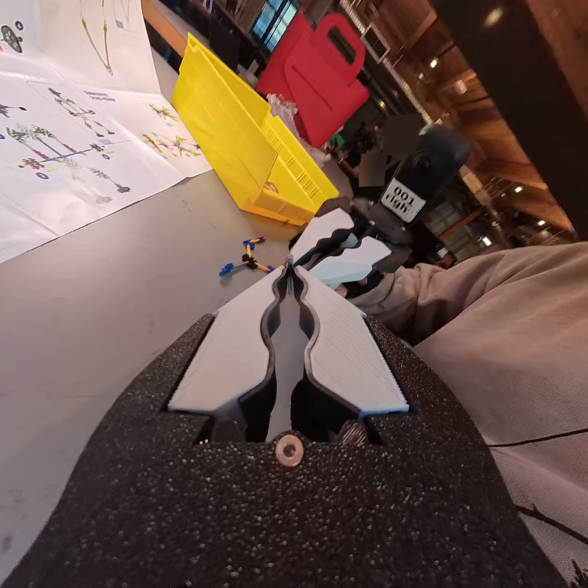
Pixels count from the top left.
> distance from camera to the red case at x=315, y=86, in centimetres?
The red case at x=315, y=86 sits about 85.4 cm away.
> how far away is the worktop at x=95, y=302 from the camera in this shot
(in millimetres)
About 160 mm.
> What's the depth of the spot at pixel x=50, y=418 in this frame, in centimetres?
11.6 cm from the camera.
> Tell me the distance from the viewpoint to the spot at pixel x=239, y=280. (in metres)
Its depth is about 0.278 m.
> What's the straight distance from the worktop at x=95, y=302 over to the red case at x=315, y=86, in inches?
Looks like 40.3 in.
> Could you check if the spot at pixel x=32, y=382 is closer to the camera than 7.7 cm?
No
